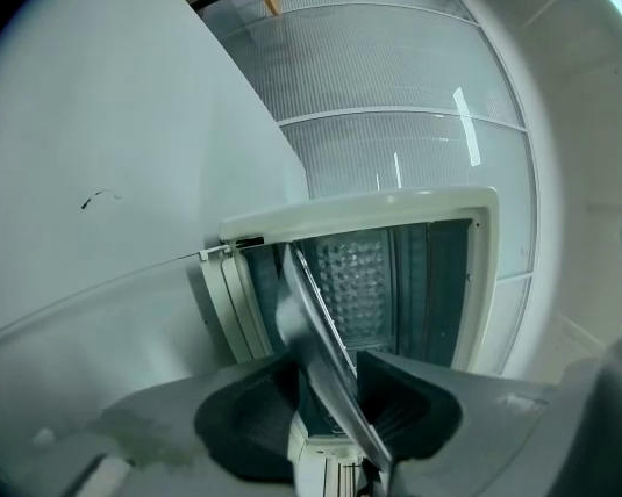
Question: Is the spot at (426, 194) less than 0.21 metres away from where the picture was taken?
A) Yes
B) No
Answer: A

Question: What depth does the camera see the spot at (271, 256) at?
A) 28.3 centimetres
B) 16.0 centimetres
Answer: B

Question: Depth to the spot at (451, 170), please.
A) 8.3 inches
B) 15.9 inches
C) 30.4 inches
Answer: C

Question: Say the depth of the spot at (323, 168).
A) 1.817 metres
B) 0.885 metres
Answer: B

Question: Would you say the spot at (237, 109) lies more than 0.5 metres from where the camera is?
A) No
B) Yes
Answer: A

